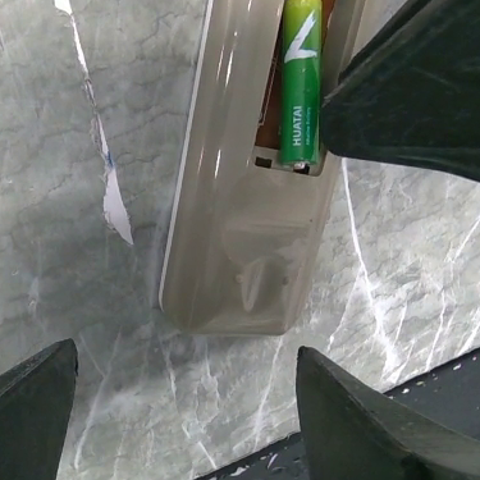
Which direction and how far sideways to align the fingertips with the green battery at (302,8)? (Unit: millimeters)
right by 30 mm
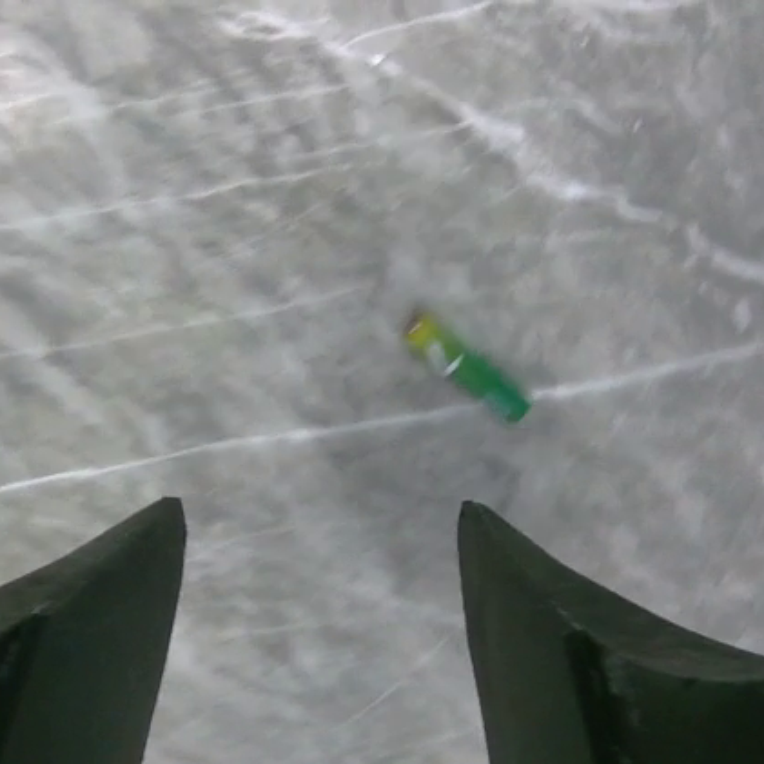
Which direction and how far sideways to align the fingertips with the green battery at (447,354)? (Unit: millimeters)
right by 35 mm
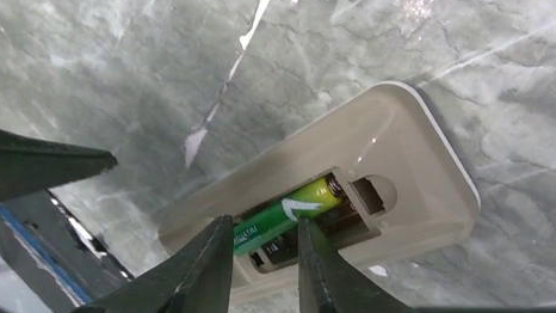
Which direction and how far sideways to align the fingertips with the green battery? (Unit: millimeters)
right by 17 mm
